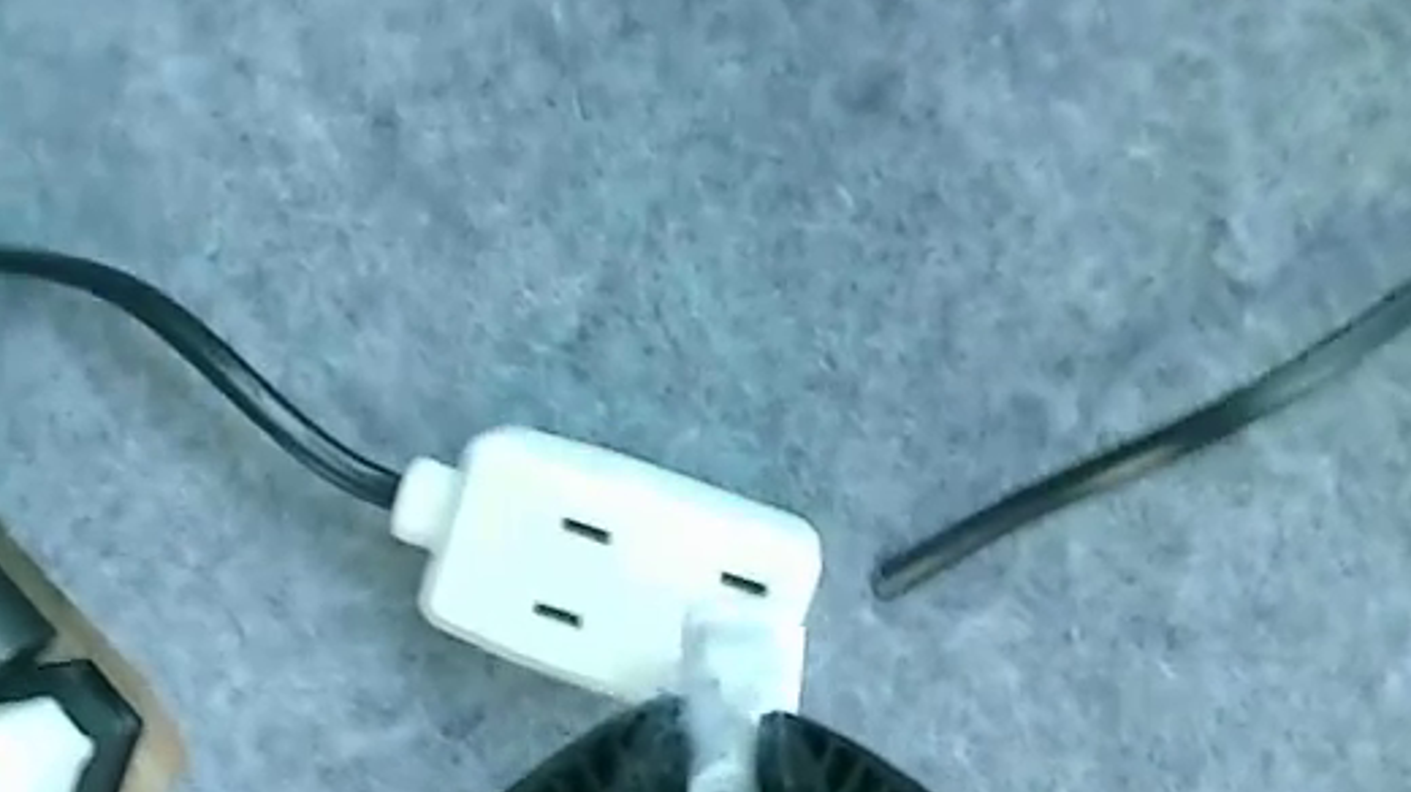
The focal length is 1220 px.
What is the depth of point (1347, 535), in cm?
17.1
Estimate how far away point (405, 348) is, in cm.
16.4
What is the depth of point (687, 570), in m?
0.147
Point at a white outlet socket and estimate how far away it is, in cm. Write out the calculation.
Pixel: (598, 565)
Edges: (570, 681), (647, 461)
Span in pixels = sqrt((647 - 570)^2 + (681 - 461)^2) = 233 px
True span: about 2.9 cm
Distance = focal length * true span / span in pixels = 1220 * 2.9 / 233 = 15.2 cm
